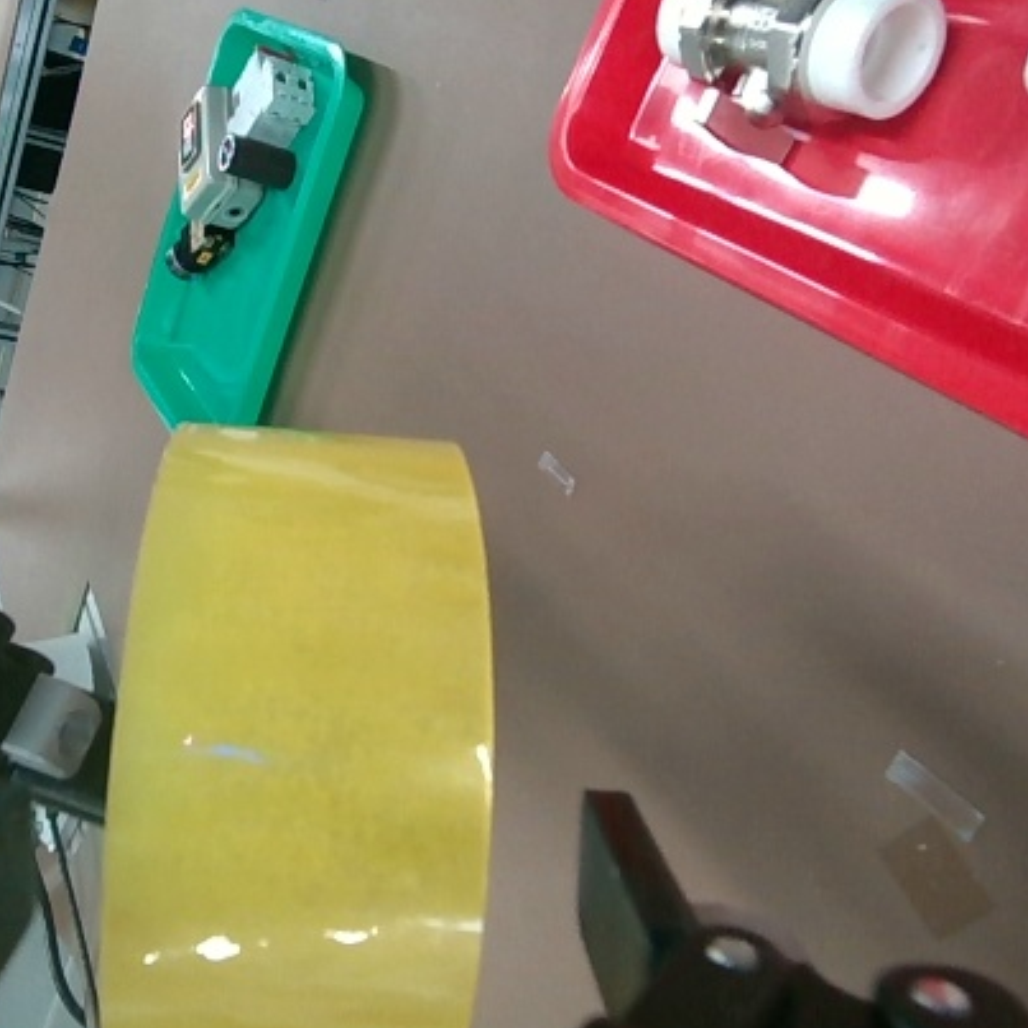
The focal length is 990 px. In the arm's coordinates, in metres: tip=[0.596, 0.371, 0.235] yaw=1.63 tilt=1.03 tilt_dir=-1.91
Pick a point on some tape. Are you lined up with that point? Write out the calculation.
Tape: pixel (299, 735)
Going straight down, the gripper lands at: (316, 817)
Offset right in the picture ≈ 0.010 m
Offset up in the picture ≈ 0.014 m
Picture right, in the arm's axes = (cos(yaw), sin(yaw)) = (cos(1.63), sin(1.63)) = (-0.059, 0.998)
Picture up, in the arm's axes = (-sin(yaw), cos(yaw)) = (-0.998, -0.059)
Move = offset right · picture right + offset up · picture up = 0.010 · (-0.059, 0.998) + 0.014 · (-0.998, -0.059) = (-0.015, 0.009) m
Target = tip + move = (0.596, 0.371) + (-0.015, 0.009) = (0.581, 0.380) m
Distance to move = √((-0.015)² + 0.009²) = 0.017 m
Lined up (within 0.02 m)? 0.017 < 0.02, so yes
